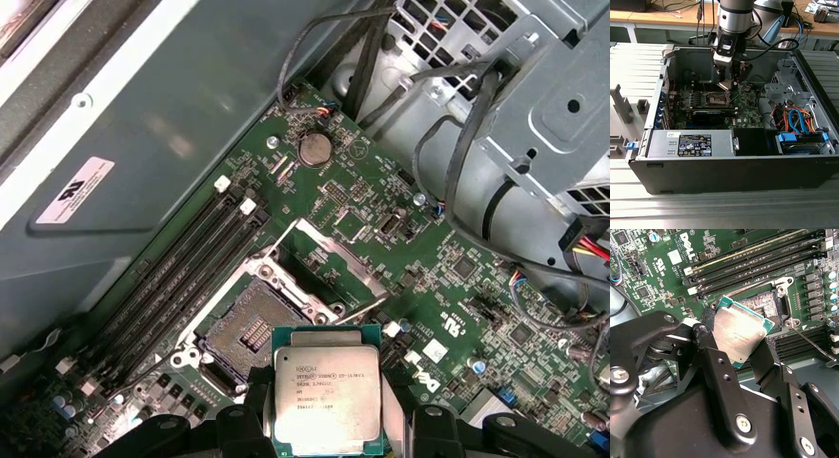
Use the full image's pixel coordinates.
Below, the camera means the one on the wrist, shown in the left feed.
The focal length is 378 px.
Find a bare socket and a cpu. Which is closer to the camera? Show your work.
Bare socket: pixel (250, 329), depth ≈ 24.2 cm
Cpu: pixel (326, 399), depth ≈ 14.5 cm
Depths: 14.5 < 24.2
Answer: cpu
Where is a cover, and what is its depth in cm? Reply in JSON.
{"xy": [329, 261], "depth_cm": 24.3}
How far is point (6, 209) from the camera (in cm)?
9.4
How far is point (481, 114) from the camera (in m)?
0.168
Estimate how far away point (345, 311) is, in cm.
24.4
